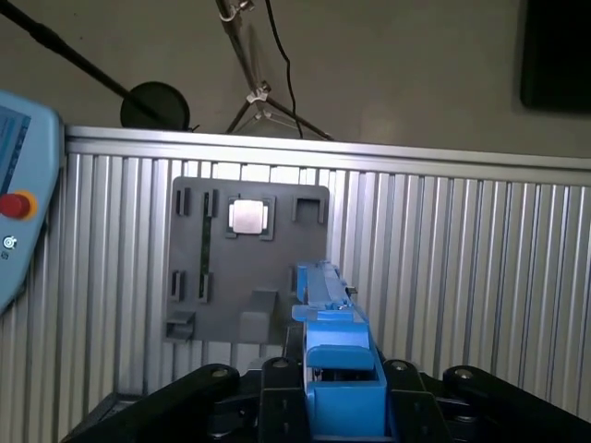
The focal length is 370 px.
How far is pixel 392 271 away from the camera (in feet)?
1.623

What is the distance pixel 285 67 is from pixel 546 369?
3.816ft

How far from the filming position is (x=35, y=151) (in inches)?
17.57

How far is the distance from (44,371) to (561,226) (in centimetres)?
71.7

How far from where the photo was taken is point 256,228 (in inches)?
18.53

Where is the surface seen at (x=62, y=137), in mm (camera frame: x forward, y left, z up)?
(461, 297, 114)

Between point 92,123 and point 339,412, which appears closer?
point 339,412

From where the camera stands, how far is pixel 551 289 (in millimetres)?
492

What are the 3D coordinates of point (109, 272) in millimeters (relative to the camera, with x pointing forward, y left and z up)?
(480, 245, -61)

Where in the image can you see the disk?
(323, 305)

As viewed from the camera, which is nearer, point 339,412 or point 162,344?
point 339,412

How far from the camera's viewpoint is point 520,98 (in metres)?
1.302

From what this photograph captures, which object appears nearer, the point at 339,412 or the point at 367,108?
the point at 339,412

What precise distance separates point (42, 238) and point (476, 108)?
1.353 metres

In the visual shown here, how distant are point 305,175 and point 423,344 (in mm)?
279

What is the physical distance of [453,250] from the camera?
497 mm

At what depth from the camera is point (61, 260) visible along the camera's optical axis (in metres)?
0.481

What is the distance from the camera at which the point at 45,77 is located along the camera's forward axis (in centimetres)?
127.9
